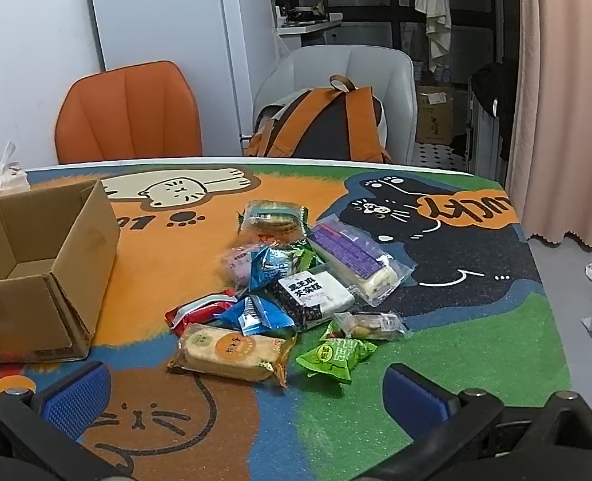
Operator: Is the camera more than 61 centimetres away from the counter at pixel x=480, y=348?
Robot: no
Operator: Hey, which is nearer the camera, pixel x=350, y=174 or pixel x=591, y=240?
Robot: pixel x=350, y=174
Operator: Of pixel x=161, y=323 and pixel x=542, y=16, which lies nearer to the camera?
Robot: pixel x=161, y=323
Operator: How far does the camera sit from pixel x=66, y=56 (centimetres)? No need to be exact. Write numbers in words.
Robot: one hundred seventeen centimetres
